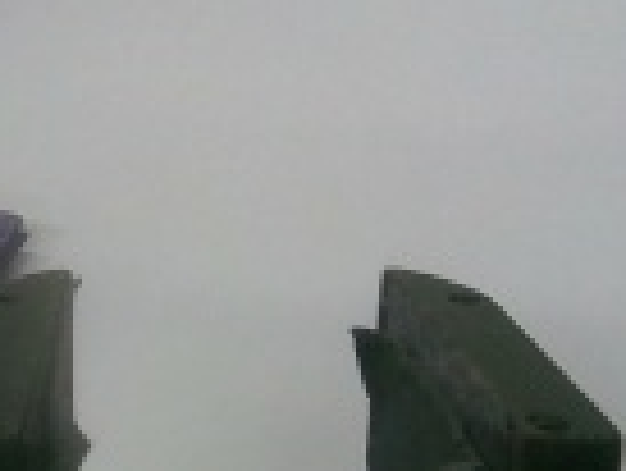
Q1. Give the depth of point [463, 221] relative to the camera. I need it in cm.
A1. 22.0 centimetres

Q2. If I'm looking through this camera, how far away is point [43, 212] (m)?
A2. 0.244 metres

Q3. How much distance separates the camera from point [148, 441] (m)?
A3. 0.191 metres

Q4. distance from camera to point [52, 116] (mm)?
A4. 272 millimetres

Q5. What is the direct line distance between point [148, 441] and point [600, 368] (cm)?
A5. 8.4 centimetres

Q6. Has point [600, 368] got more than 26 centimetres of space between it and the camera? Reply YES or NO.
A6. NO

